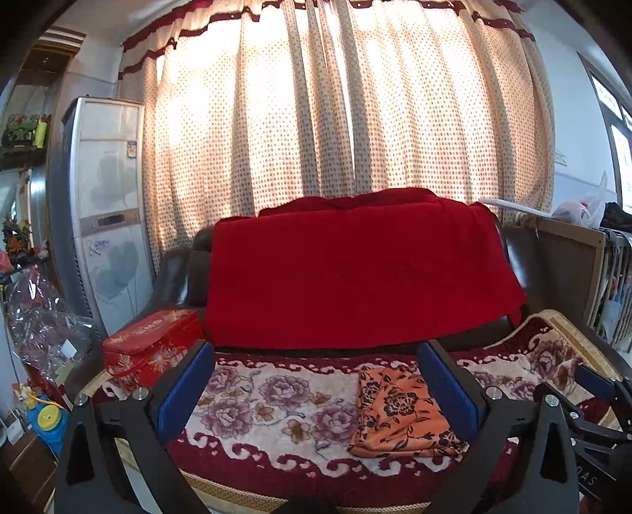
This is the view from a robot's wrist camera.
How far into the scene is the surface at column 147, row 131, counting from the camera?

~95.7 centimetres

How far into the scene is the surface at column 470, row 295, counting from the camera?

~68.8 centimetres

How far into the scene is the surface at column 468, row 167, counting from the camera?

~86.5 centimetres

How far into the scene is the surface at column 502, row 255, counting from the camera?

~67.7 centimetres

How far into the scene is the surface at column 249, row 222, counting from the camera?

~95.1 centimetres

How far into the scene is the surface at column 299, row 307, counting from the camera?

~80.5 centimetres

